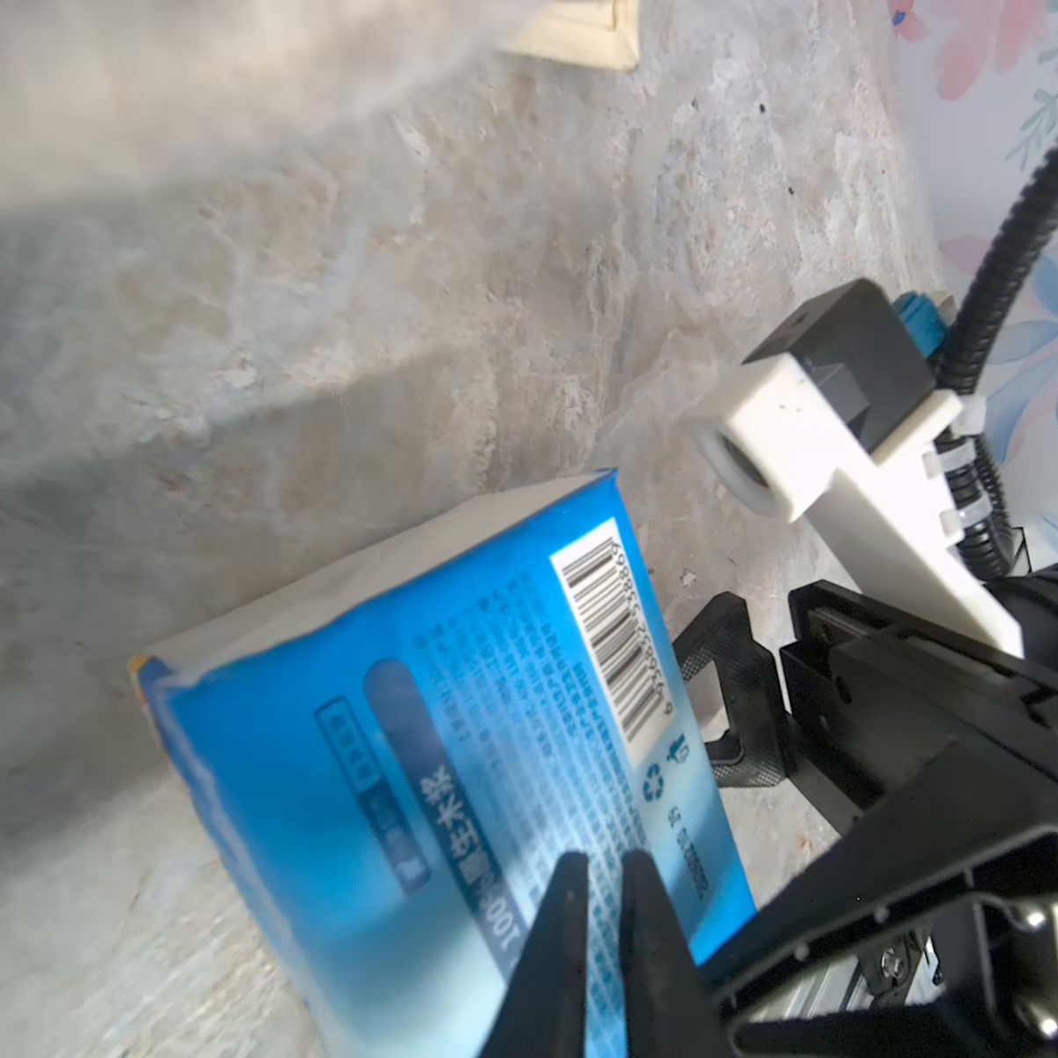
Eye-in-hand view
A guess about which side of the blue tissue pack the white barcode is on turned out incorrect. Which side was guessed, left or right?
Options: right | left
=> left
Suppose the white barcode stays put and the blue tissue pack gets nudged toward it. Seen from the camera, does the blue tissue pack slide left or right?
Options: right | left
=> right
